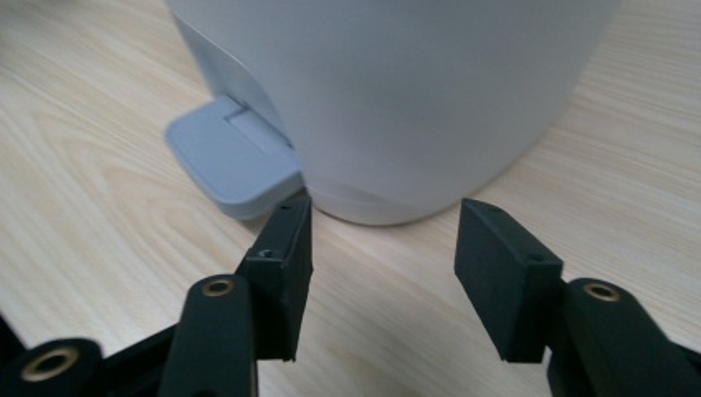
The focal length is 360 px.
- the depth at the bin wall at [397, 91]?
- 3.9 inches
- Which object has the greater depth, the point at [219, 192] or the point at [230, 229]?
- The point at [230, 229]
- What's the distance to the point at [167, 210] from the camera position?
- 6.7 inches
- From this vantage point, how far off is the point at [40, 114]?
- 8.7 inches
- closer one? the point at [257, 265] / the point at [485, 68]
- The point at [257, 265]
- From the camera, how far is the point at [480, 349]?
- 4.9 inches
